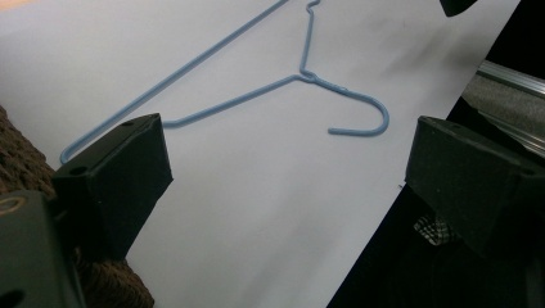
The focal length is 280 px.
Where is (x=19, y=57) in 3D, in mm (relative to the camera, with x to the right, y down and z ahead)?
(-268, -103, 294)

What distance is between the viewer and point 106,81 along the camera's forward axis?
10.78 inches

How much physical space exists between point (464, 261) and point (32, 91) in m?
0.40

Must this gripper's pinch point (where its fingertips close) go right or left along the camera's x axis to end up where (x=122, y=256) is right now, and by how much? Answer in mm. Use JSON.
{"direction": "left", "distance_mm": 43}

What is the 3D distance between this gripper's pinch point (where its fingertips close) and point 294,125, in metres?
0.14

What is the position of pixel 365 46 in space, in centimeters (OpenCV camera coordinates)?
(11.0, -12.8, 32.9)

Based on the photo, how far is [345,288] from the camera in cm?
16.7

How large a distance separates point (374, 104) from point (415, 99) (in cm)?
4.5

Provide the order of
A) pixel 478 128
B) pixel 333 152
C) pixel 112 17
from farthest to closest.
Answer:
pixel 112 17 > pixel 478 128 > pixel 333 152

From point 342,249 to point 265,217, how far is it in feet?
0.18

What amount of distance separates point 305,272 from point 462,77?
0.893ft

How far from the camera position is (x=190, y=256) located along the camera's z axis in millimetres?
171

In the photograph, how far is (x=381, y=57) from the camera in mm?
318

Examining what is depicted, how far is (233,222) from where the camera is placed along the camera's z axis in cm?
18.5

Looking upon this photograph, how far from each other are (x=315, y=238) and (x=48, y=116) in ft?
0.81

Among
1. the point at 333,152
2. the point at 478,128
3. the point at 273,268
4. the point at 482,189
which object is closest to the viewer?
the point at 482,189

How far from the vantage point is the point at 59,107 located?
9.79 inches

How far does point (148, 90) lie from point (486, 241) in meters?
0.28

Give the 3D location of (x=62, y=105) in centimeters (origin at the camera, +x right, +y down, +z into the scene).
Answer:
(-19.0, -4.4, 25.0)

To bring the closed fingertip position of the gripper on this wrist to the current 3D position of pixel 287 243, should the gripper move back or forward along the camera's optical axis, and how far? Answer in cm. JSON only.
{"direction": "forward", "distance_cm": 7.0}

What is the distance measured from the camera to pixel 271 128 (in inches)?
9.46

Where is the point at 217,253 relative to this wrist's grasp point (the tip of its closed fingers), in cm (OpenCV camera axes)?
(-3.9, 6.6, 6.5)

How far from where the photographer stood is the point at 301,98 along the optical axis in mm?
268

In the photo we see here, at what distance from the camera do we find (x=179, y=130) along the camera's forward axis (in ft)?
0.77

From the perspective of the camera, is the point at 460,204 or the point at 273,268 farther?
the point at 273,268

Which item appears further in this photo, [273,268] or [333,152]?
[333,152]
